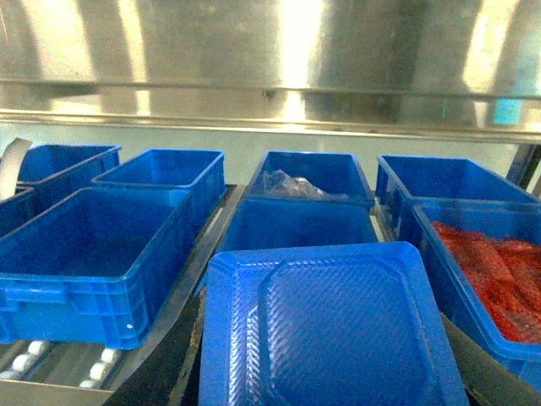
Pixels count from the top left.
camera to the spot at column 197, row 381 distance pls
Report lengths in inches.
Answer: 2.5 in
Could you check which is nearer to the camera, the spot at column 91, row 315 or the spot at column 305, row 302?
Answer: the spot at column 305, row 302
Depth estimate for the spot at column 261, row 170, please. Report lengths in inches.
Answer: 43.6 in
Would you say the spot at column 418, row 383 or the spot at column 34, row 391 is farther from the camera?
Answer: the spot at column 34, row 391
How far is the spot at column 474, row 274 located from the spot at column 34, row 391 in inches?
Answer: 32.9 in
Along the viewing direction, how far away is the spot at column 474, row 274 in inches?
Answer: 28.1 in
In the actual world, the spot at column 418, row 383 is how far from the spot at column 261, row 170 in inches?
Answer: 41.8 in
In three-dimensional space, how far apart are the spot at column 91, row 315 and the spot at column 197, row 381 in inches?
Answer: 24.2 in
